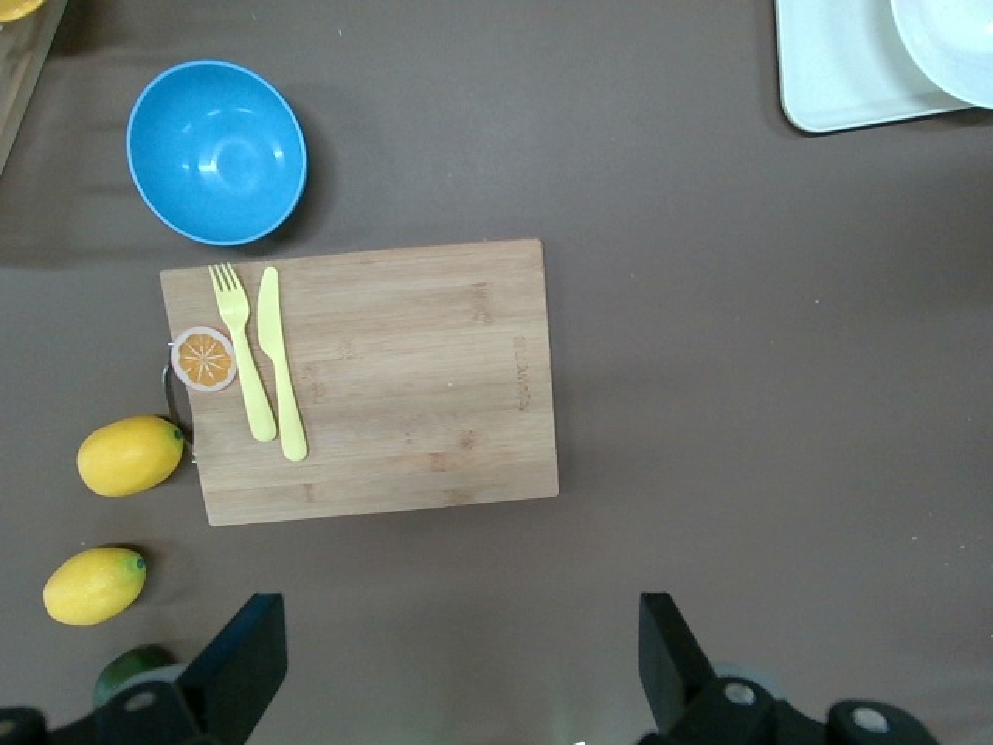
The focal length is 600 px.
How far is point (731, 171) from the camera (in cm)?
52.5
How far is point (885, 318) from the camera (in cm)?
55.6
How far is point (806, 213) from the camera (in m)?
0.535
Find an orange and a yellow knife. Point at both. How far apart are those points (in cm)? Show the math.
Orange: pixel (202, 356), depth ≈ 52.2 cm
Yellow knife: pixel (270, 317), depth ≈ 51.7 cm
Gap in the image plane ≈ 7.0 cm
Depth gap = 52.2 - 51.7 = 0.5 cm
Straight-line distance = √(gap in the image plane² + depth gap²) = √(7.0² + 0.5²) = 7.0 cm
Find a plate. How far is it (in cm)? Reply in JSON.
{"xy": [849, 76], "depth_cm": 51.2}
